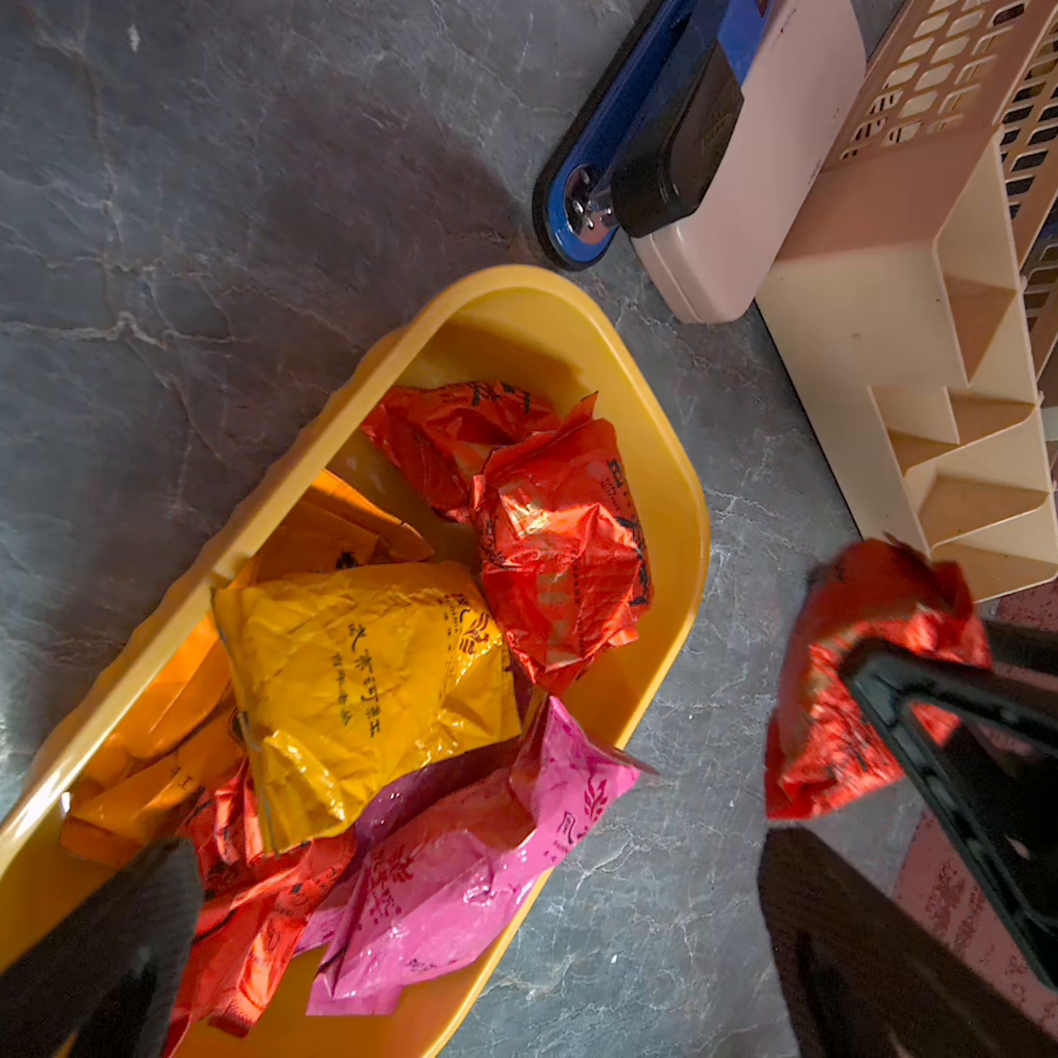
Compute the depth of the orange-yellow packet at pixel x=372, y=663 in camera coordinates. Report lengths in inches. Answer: 5.9 inches
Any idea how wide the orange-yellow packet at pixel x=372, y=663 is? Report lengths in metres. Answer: 0.052 metres
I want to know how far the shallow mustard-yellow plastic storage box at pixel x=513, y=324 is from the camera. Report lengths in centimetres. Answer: 20.4 centimetres
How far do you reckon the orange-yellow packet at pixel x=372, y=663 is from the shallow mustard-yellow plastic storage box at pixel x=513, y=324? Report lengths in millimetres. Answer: 118 millimetres
